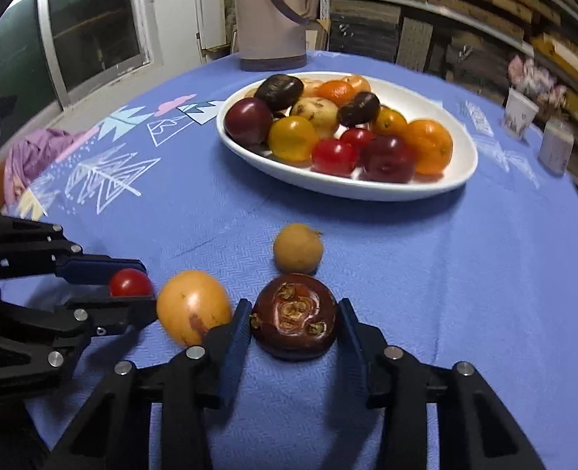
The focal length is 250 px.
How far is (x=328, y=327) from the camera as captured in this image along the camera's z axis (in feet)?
0.334

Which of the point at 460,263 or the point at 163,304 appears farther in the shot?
the point at 460,263

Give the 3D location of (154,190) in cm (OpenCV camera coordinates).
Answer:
(-12.0, -4.0, 19.6)

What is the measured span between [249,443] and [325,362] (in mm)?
55

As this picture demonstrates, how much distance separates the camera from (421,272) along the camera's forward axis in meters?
0.138

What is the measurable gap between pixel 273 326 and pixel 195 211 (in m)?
0.114

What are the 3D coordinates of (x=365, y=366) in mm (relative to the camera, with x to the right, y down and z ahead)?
(25, 43, 71)

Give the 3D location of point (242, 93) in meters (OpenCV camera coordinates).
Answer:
(-0.053, -0.161, 0.247)

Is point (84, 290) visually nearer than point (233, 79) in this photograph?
Yes

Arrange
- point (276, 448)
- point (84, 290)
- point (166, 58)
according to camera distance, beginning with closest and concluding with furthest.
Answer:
1. point (276, 448)
2. point (84, 290)
3. point (166, 58)

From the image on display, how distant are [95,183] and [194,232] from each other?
0.174 meters

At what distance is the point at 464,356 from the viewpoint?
0.100 meters

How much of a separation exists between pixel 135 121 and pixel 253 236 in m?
0.337

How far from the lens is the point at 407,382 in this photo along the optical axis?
0.192 ft

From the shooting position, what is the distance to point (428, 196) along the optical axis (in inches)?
5.72

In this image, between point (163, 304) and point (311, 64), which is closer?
point (163, 304)

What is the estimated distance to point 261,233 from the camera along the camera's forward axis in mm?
161

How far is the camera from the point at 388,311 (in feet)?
0.404

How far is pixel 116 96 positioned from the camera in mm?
917

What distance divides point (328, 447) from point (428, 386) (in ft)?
0.191

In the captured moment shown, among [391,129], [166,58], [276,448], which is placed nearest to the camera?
[276,448]

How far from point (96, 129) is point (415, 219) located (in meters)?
0.492

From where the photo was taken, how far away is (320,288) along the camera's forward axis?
114 mm
